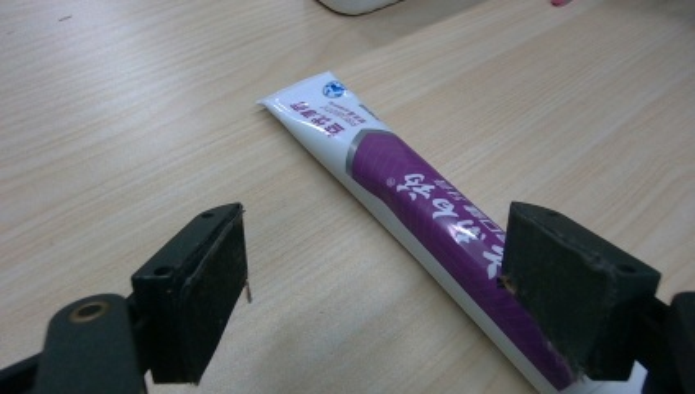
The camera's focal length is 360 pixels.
(1) Has the tube seen at (410, 186) got more than 2.5 in of space between it and the camera?
Solution: Yes.
